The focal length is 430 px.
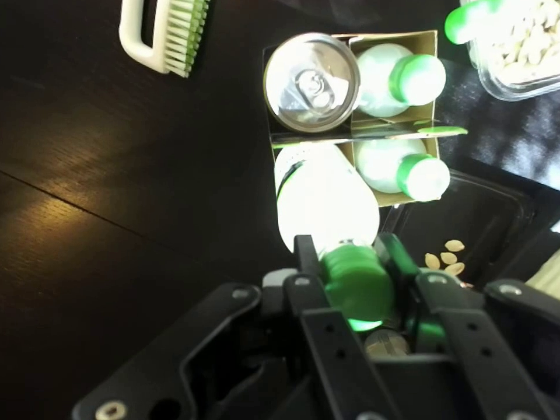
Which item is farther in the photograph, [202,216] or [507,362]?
[202,216]

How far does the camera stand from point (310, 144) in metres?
0.248

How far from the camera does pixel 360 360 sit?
0.086 metres

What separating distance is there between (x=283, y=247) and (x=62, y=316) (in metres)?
0.251

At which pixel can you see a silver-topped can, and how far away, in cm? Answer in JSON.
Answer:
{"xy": [312, 81], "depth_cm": 24.3}

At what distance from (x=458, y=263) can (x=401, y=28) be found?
233mm

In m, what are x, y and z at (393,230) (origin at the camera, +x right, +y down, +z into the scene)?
(0.112, 0.020, 0.424)

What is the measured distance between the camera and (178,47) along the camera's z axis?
34.5 centimetres

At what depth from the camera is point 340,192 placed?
19.5cm

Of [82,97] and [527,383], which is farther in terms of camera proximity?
[82,97]

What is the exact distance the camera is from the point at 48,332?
461mm

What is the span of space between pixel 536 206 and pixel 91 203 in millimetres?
434

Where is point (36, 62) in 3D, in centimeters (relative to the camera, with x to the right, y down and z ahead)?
(-21.9, -13.2, 38.0)

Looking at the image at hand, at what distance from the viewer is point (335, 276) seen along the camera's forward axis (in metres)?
0.141

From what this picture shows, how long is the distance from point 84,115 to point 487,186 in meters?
0.386

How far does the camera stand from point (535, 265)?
40.5 centimetres

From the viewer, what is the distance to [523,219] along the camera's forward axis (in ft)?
1.384

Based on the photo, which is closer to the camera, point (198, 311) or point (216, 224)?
point (198, 311)
